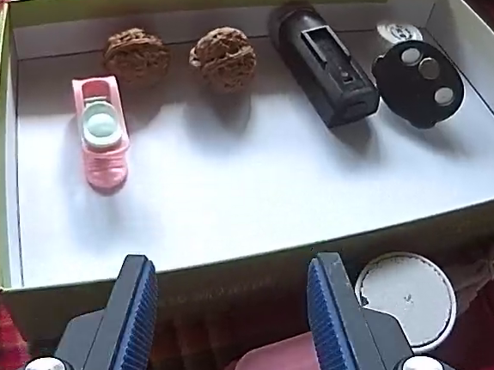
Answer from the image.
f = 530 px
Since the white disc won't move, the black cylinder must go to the right in the image to meet it.
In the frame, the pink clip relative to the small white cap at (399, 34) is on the left.
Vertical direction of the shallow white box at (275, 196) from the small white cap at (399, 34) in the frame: down
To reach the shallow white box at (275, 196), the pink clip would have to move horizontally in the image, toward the right.
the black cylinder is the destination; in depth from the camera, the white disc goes farther
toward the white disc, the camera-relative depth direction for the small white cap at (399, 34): closer
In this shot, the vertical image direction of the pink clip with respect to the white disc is up.
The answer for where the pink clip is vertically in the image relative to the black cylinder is down.
